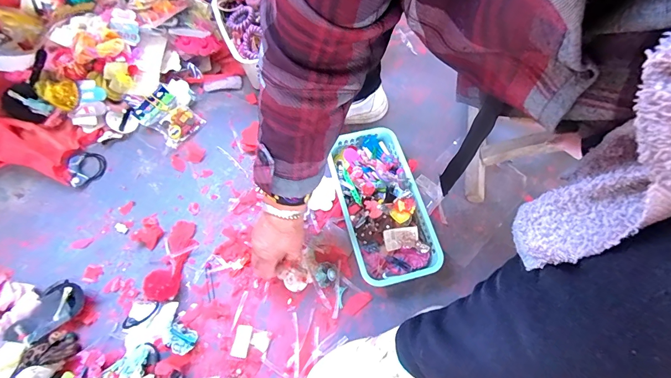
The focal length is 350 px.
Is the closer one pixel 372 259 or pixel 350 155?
pixel 372 259

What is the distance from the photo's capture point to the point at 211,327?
0.519 metres

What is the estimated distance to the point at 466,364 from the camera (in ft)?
0.949

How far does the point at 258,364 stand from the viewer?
1.641ft

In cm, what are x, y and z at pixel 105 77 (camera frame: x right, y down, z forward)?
(-41.2, -19.9, 62.4)

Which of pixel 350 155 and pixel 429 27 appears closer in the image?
pixel 429 27

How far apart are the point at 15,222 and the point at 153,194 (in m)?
0.222

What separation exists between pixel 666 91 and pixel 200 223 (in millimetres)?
595

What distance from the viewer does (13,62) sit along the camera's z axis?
656mm

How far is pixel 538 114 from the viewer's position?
0.635ft

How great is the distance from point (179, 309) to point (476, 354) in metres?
0.431

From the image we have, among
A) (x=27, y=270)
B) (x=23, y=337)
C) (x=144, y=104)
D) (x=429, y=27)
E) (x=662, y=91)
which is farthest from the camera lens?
(x=144, y=104)

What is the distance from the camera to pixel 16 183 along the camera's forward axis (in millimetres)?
606

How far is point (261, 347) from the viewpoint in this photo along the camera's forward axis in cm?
50.7

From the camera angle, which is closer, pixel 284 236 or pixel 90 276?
pixel 284 236

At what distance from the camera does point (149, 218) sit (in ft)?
1.930

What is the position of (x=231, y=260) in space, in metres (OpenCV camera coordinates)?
(-0.168, 0.115, 0.563)

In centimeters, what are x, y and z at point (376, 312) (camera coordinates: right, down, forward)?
(6.4, 19.2, 54.0)

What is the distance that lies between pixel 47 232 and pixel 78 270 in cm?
9.6

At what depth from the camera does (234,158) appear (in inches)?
25.79

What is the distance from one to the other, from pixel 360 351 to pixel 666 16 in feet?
1.480

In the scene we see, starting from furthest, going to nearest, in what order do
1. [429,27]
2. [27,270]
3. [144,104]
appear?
[144,104], [27,270], [429,27]

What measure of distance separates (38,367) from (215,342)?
0.701 feet
